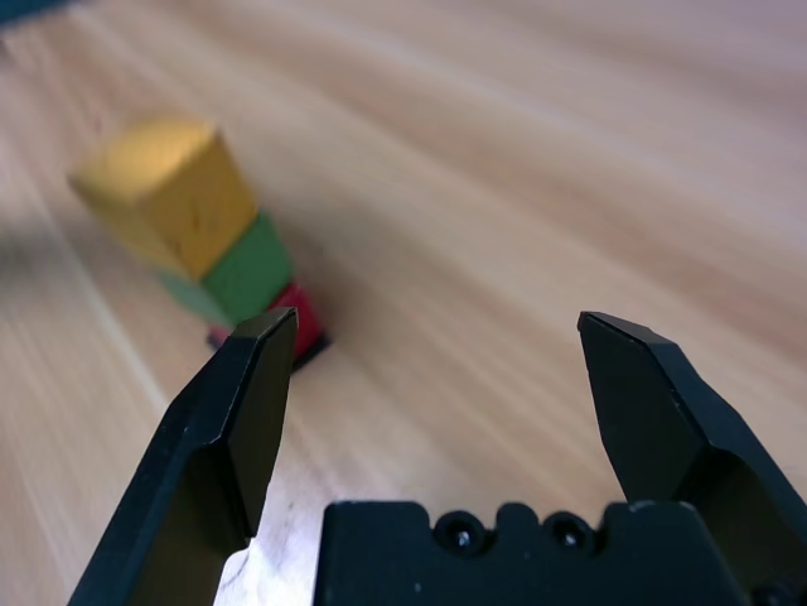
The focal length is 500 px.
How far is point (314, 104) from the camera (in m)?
0.394
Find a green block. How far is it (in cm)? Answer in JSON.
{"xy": [254, 270], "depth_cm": 20.2}
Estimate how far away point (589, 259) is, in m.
0.260
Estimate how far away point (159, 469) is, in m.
0.074
